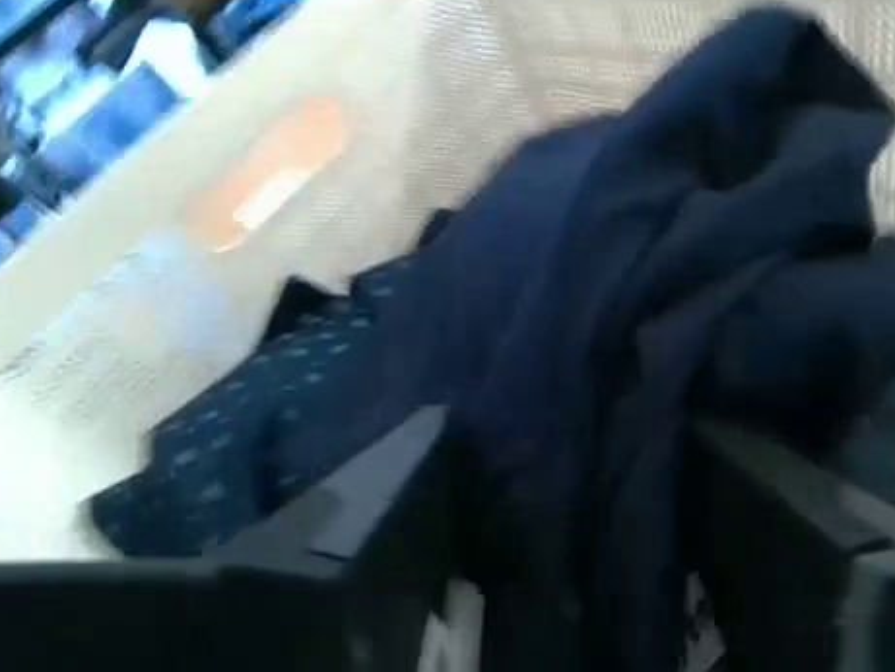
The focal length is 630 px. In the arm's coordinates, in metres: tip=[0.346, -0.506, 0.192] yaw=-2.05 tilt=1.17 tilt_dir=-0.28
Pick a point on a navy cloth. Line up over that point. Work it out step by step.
Navy cloth: at (666, 218)
Spot straight below the gripper: (566, 433)
Error right in the image ≈ 0.027 m
Error up in the image ≈ 0.008 m
Image right, in the arm's axes = (cos(yaw), sin(yaw)) = (cos(-2.05), sin(-2.05)) = (-0.461, -0.887)
Image up, in the arm's axes = (-sin(yaw), cos(yaw)) = (0.887, -0.461)
Move = error right × image right + error up × image up = 0.027 × (-0.461, -0.887) + 0.008 × (0.887, -0.461) = (-0.005, -0.028) m
New position = tip + move = (0.346, -0.506) + (-0.005, -0.028) = (0.341, -0.534) m
Distance to move = √((-0.005)² + (-0.028)²) = 0.028 m
Lined up before moving (within 0.02 m)? 0.028 ≥ 0.02, so no
